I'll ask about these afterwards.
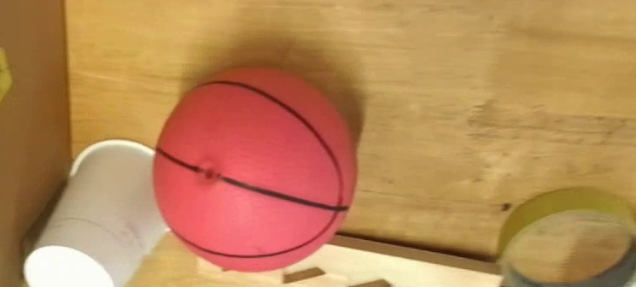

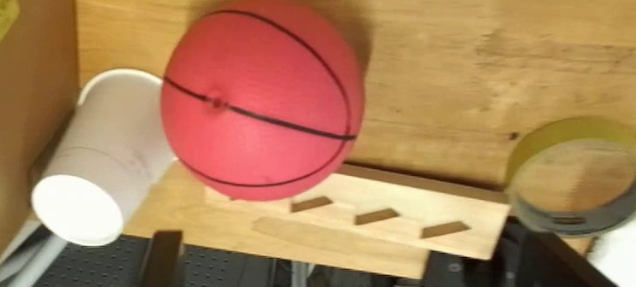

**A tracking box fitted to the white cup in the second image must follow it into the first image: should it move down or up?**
Down

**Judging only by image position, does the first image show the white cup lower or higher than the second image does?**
Lower

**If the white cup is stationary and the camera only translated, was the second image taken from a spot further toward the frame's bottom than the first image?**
Yes

